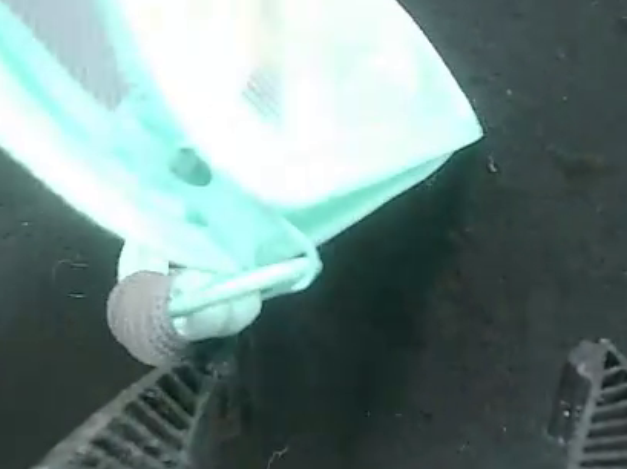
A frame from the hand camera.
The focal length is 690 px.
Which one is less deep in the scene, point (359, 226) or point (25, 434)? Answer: point (25, 434)
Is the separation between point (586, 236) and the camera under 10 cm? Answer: no
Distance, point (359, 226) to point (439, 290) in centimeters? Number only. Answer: 3.5
